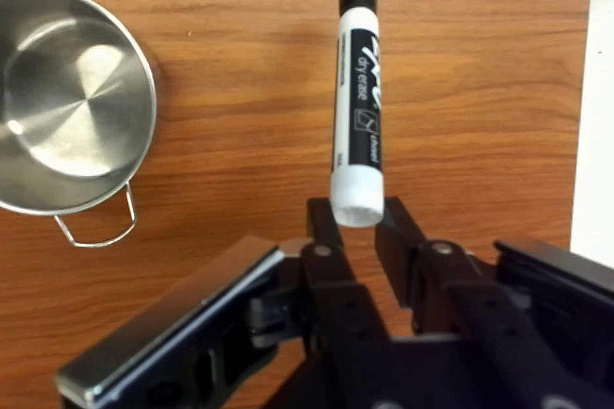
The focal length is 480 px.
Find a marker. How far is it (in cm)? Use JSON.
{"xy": [357, 182], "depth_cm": 16.0}
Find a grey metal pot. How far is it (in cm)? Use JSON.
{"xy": [41, 75], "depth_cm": 26.6}
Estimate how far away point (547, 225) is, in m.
0.319
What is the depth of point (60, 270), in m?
0.290
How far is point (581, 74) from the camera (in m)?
0.301
